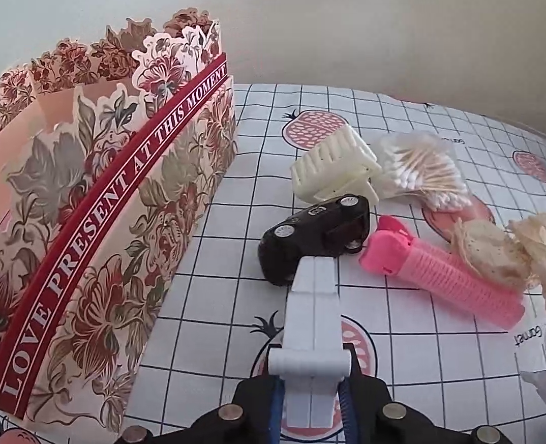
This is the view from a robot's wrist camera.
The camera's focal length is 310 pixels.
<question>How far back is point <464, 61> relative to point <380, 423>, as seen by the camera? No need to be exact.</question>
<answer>26 cm</answer>
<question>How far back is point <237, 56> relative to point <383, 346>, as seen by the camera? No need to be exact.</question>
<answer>21 cm</answer>
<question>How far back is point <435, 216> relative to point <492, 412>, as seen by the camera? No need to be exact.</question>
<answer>9 cm</answer>
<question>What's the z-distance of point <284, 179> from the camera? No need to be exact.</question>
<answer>22 cm</answer>
